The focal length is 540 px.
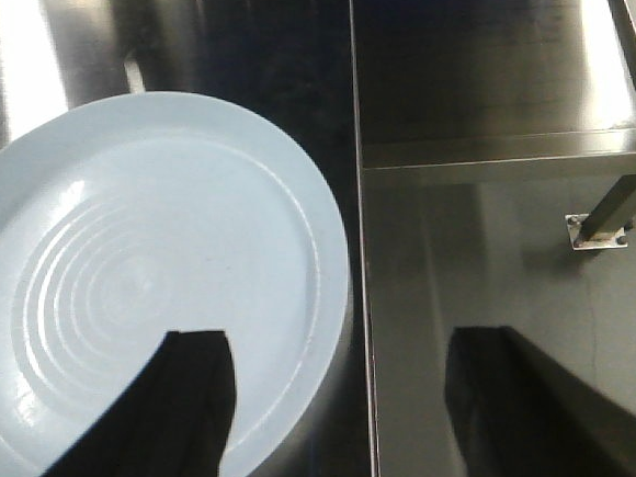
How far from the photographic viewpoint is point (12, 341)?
23.7 cm

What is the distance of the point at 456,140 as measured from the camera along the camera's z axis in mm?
718

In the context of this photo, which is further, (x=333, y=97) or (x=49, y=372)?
(x=333, y=97)

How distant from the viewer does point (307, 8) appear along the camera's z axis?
307mm

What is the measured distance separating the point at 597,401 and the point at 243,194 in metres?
0.192

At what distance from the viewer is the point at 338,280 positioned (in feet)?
0.724

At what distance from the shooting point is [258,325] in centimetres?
23.0

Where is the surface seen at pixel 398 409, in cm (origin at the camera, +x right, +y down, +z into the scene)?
(13.8, 29.1, 94.9)

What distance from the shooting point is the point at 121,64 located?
30.4 centimetres

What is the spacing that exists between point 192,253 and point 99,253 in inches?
1.67

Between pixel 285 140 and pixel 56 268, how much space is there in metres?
0.116

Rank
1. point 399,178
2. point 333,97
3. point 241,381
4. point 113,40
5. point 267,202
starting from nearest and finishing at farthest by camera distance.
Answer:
point 241,381, point 267,202, point 333,97, point 113,40, point 399,178

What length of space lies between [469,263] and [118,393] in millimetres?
894

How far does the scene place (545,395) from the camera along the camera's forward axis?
0.287ft

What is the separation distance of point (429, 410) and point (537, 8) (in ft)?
2.175

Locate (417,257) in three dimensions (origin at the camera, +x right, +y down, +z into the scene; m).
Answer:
(0.193, 0.036, 1.062)

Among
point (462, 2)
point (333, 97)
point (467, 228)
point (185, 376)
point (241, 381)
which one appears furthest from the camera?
point (467, 228)

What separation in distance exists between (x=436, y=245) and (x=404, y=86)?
15.20 inches

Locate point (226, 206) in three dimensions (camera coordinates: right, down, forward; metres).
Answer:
(-0.042, -0.015, 0.253)

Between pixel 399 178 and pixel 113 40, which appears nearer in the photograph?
pixel 113 40

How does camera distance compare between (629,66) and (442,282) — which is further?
(442,282)

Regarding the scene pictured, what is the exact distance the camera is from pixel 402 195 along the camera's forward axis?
1128 millimetres

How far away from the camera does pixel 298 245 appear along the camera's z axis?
0.240 meters
